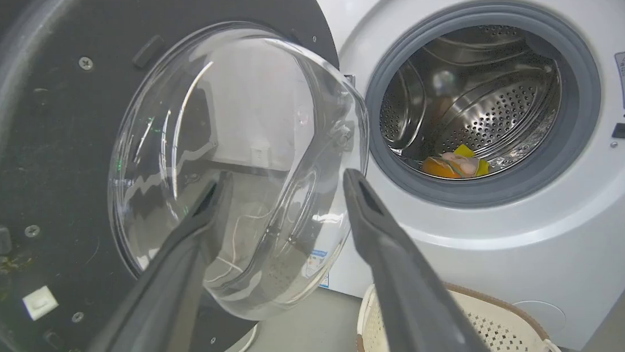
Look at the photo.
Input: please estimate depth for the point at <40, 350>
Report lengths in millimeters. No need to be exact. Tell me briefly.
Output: About 169 mm from the camera.
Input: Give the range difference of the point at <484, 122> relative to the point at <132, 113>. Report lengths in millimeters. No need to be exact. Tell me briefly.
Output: The point at <484, 122> is 591 mm farther back.
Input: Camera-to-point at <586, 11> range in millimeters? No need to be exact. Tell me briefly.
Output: Looks like 359 mm.
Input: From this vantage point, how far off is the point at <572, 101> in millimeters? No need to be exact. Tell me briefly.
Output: The camera is 421 mm from the point at <572, 101>.
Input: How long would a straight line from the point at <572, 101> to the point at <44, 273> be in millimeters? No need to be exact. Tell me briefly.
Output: Looks like 643 mm.
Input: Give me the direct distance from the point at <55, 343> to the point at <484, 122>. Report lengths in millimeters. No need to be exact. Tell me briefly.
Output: About 923 mm.
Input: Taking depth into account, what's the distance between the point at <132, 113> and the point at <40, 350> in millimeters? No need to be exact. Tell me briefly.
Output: 173 mm or so.
